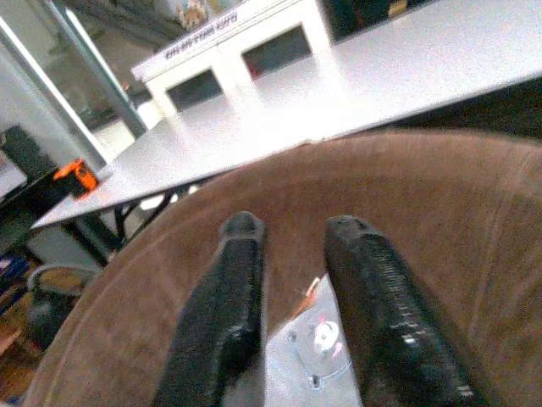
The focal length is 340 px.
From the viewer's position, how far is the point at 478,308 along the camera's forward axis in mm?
299

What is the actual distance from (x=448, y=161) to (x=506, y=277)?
0.382ft

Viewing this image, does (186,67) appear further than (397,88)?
Yes

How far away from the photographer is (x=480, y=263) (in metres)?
0.29

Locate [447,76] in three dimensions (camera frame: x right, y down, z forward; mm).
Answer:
(244, -172, 473)

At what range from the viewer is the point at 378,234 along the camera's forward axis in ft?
0.26

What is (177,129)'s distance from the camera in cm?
104.3

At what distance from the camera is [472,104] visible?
40.8 centimetres

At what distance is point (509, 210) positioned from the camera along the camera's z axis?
0.926 feet

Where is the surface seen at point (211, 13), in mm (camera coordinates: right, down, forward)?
(-232, -707, 1286)

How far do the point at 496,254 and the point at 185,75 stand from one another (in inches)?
45.05

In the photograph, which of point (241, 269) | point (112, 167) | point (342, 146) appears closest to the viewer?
point (241, 269)

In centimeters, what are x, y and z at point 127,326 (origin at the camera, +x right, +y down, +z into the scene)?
(-20.6, 18.0, 48.3)

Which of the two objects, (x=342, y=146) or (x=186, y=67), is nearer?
(x=342, y=146)

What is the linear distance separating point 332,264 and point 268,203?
1.166 ft

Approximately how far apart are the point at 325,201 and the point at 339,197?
1.8cm

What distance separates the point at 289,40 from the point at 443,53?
1.939 ft

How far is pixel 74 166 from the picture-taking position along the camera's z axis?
87.6 centimetres

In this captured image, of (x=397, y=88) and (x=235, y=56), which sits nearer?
(x=397, y=88)

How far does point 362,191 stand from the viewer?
0.38 metres

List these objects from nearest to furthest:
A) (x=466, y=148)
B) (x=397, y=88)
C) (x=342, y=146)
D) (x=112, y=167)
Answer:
1. (x=466, y=148)
2. (x=342, y=146)
3. (x=397, y=88)
4. (x=112, y=167)

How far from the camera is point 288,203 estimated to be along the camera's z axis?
43.0 cm

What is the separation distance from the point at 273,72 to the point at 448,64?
2.199 ft
